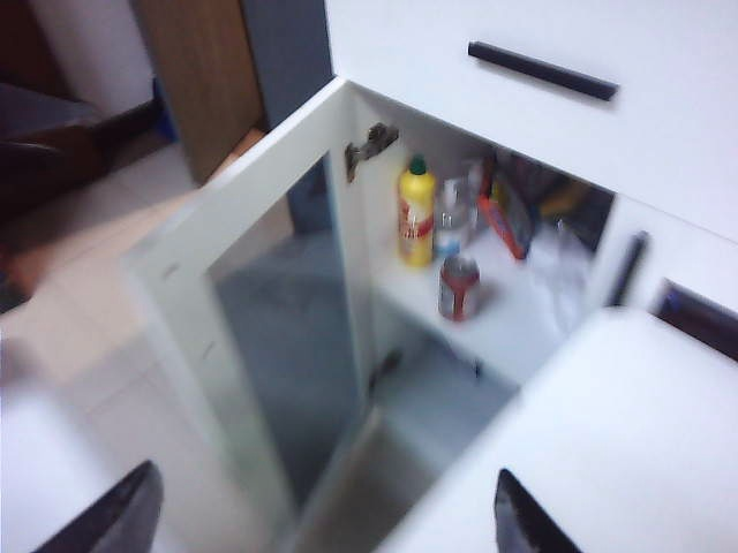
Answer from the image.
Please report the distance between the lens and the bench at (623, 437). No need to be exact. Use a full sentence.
The bench at (623, 437) sits 45 centimetres from the camera.

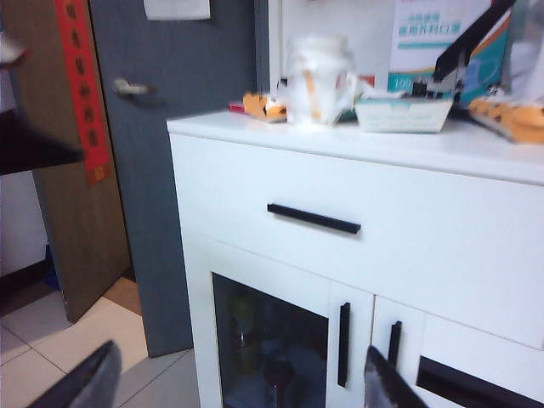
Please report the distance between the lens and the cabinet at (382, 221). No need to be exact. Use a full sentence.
The cabinet at (382, 221) sits 49 centimetres from the camera.

